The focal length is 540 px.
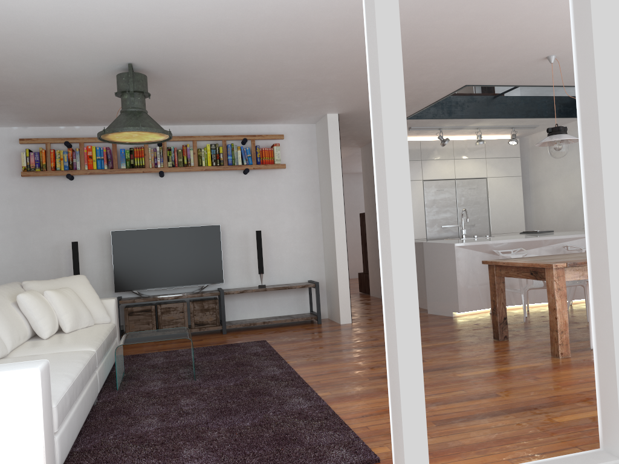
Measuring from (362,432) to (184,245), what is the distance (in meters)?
3.95

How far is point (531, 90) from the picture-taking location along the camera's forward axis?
23.4ft

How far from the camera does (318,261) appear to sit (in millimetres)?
6867

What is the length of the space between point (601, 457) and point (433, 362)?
7.40 ft

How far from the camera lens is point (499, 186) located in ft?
28.4

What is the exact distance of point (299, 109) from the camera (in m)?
6.04

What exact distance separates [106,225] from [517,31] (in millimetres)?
4736

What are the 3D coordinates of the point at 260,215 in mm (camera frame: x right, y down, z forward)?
(-608, -200, 6696)

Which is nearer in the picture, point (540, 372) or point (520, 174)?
point (540, 372)

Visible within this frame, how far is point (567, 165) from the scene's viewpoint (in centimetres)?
808

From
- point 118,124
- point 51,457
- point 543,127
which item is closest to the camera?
point 51,457

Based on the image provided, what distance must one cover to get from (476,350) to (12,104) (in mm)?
4845

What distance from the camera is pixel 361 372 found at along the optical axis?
4.10 m

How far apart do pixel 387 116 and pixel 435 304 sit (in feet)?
16.9

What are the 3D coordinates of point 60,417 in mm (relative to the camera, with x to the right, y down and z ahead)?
(-1152, 856, 2477)

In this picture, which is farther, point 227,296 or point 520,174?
point 520,174

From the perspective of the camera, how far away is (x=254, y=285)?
21.8 feet

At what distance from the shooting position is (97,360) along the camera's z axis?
12.2ft

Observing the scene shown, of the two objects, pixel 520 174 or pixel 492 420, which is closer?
pixel 492 420

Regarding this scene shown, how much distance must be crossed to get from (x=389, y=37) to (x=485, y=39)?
2.76m

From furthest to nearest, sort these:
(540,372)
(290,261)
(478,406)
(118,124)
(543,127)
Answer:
(543,127), (290,261), (118,124), (540,372), (478,406)

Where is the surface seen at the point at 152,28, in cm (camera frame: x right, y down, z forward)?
(-104, -135, 355)

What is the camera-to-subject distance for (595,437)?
260 centimetres
